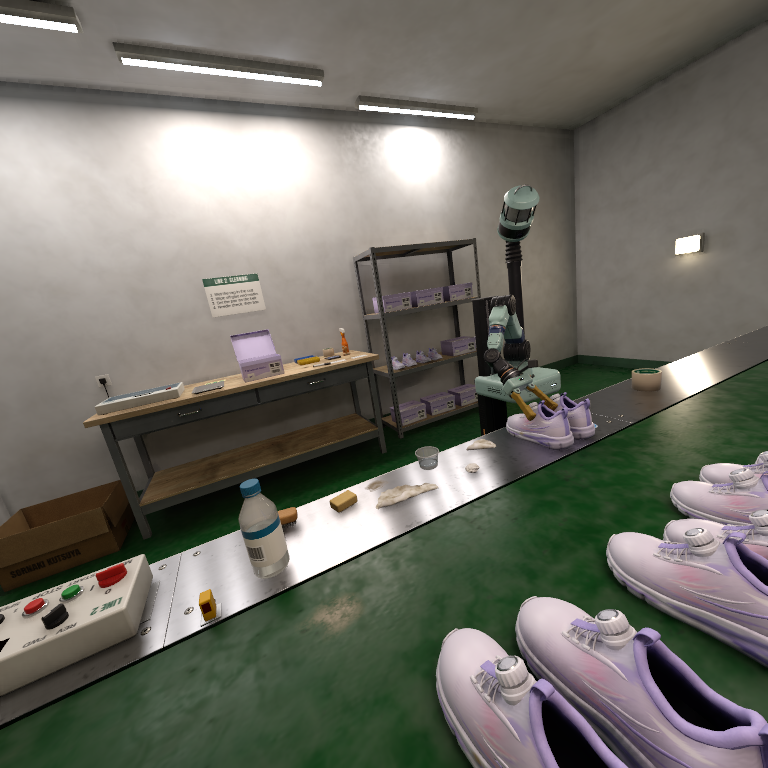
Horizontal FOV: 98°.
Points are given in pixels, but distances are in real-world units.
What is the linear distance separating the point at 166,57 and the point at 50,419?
8.099 ft

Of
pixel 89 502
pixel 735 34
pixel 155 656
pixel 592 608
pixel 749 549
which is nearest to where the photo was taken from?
pixel 749 549

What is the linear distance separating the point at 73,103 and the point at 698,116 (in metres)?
5.030

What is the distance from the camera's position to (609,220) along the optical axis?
3.904 m

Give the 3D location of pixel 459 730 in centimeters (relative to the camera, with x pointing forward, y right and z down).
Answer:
(35.3, 8.0, 36.9)

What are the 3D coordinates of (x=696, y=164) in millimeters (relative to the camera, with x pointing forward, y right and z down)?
(3131, 2955, -2076)

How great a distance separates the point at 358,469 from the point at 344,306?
1.504 meters

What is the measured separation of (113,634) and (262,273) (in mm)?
2676

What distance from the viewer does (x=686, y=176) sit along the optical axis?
321.3cm

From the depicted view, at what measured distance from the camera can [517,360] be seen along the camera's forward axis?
4.174 ft

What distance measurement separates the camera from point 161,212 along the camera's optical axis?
7.982 feet

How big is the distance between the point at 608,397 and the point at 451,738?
1.208 metres

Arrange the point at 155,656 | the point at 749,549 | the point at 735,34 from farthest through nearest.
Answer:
1. the point at 735,34
2. the point at 155,656
3. the point at 749,549

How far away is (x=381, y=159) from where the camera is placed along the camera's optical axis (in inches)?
120.80

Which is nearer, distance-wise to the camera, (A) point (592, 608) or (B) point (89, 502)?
(A) point (592, 608)

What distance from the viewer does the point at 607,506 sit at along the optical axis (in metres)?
0.683

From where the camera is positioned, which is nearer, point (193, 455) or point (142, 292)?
point (142, 292)

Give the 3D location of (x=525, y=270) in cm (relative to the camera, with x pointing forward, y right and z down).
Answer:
(402.3, 171.9, -137.9)

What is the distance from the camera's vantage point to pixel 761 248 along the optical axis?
2893mm

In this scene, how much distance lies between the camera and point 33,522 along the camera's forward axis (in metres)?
2.215

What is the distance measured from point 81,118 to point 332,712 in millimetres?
3390

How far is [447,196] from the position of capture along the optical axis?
11.216 ft
